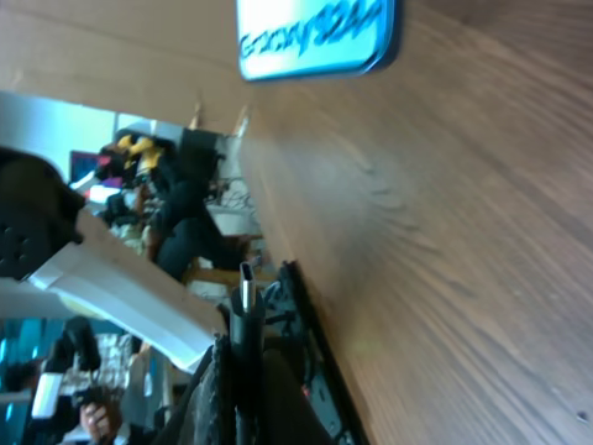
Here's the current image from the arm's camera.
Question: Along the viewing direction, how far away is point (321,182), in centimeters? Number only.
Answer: 55.6

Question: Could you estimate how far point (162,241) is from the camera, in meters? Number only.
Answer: 1.786

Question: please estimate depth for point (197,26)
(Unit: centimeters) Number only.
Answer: 74.6

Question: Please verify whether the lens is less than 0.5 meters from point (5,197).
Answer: Yes

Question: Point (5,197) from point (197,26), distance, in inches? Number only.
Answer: 24.3

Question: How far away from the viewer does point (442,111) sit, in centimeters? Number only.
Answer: 37.8

